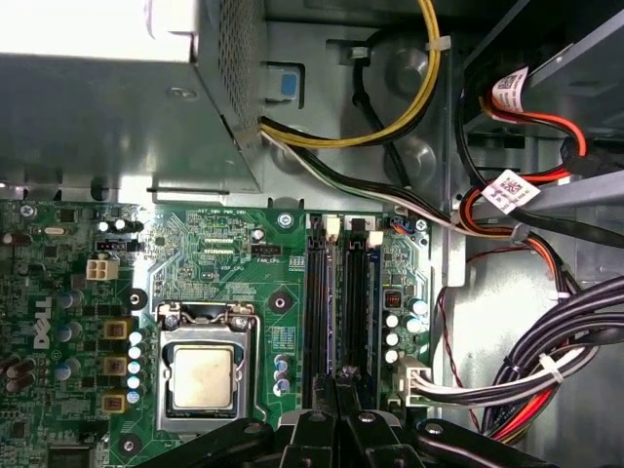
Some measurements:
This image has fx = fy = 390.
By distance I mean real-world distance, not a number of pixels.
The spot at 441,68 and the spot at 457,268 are 11.5cm apart.
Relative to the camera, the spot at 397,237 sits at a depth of 20.8cm.
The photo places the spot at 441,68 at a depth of 22.1cm.
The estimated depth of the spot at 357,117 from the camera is 22.0cm.
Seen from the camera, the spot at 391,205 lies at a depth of 21.0cm.
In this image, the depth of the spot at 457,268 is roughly 21.5cm.
